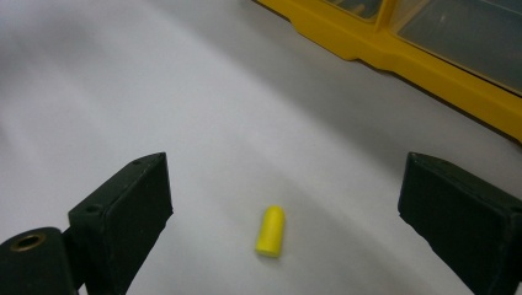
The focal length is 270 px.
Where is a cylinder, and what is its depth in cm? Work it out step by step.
Location: (269, 242)
Edge pixels: (267, 255), (276, 205)
Apparent size = sqrt((276 - 267)^2 + (255 - 205)^2) = 51 px
Real size: about 2.4 cm
Depth = focal length * real size / apparent size = 270 * 2.4 / 51 = 12.7 cm
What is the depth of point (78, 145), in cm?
17.6
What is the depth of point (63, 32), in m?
0.239
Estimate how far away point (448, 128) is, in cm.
15.9
